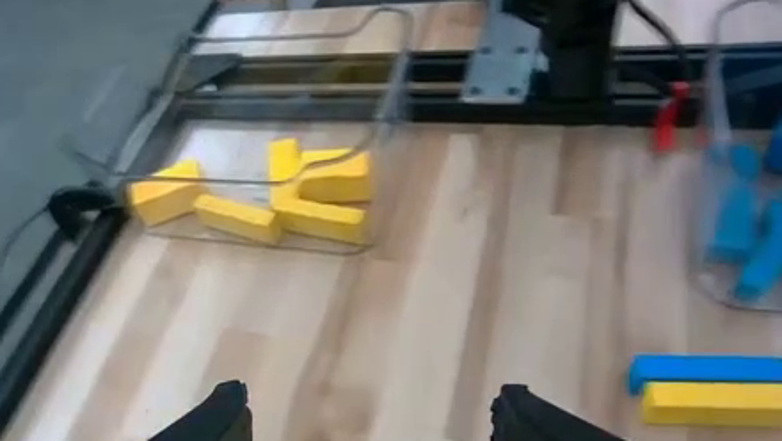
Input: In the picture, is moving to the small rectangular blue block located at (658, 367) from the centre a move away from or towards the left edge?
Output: away from
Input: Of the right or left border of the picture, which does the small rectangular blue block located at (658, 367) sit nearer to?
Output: right
